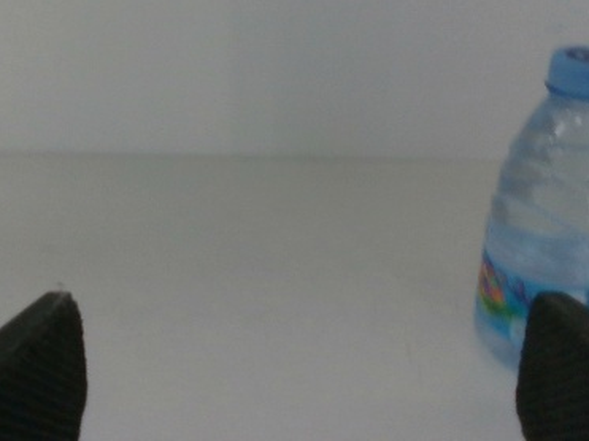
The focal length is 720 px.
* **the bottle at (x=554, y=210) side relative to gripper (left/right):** Right
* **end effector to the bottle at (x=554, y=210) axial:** 20 cm
